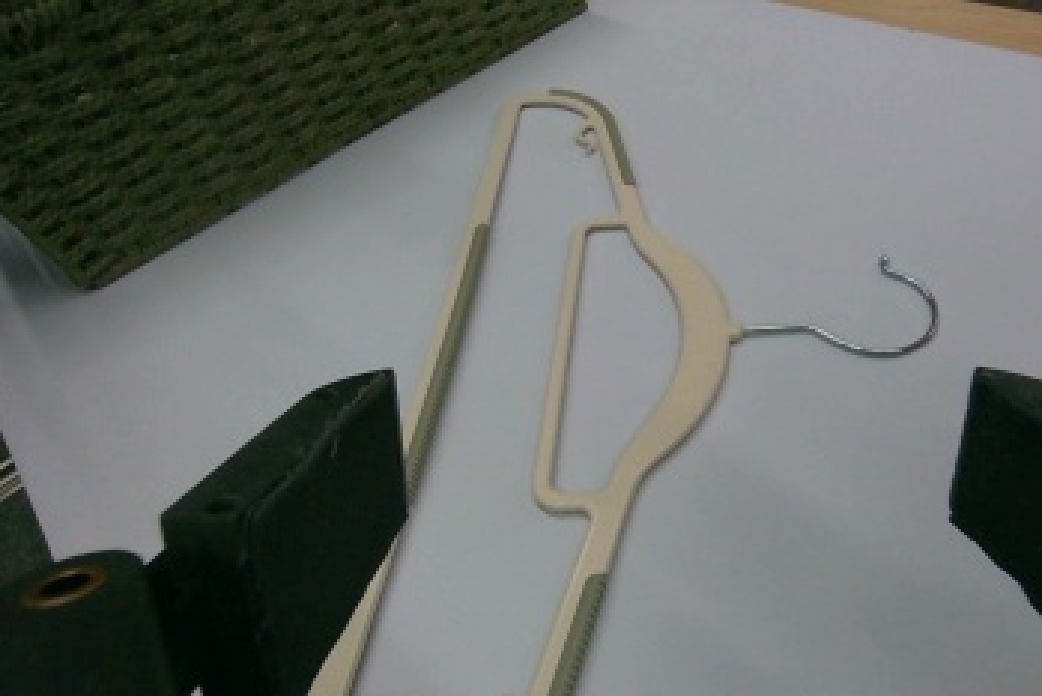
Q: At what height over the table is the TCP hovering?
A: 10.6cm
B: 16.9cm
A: A
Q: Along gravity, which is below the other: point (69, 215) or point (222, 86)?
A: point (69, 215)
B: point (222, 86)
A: A
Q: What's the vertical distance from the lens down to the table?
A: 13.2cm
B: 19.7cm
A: B
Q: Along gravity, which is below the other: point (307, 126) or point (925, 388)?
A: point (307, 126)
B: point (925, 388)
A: B
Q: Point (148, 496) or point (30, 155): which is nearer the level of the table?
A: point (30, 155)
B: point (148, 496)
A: B
